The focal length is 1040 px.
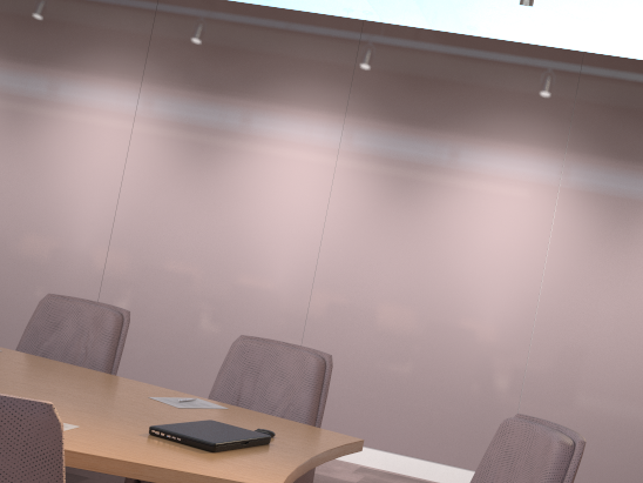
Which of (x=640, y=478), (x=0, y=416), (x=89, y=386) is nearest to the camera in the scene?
(x=0, y=416)

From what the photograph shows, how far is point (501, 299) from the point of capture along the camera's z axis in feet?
22.8

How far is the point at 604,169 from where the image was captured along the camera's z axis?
683 cm

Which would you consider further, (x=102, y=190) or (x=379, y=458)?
(x=102, y=190)

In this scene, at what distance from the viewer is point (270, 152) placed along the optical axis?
7.44 meters

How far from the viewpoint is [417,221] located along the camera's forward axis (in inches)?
281

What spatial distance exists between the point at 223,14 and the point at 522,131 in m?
2.33

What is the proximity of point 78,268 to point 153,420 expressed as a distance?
4661mm

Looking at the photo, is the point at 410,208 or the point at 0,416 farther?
the point at 410,208

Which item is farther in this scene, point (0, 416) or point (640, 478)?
point (640, 478)

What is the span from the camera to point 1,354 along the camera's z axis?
409cm

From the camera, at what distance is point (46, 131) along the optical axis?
310 inches

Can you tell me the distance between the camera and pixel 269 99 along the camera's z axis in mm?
7462

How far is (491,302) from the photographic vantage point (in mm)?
6972

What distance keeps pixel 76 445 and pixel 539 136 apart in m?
4.88

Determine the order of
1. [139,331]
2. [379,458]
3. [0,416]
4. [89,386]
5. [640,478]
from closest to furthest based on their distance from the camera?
[0,416], [89,386], [640,478], [379,458], [139,331]

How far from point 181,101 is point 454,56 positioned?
6.59 ft

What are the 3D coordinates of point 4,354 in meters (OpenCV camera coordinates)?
(-1.21, 0.43, 4.10)

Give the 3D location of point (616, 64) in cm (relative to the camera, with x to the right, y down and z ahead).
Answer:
(198, -119, 686)

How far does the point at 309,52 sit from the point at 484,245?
73.0 inches

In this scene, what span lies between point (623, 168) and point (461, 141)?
1.11 m

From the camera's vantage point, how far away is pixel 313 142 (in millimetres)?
7358

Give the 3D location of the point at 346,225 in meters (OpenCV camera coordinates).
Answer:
(0.18, -0.11, 7.26)
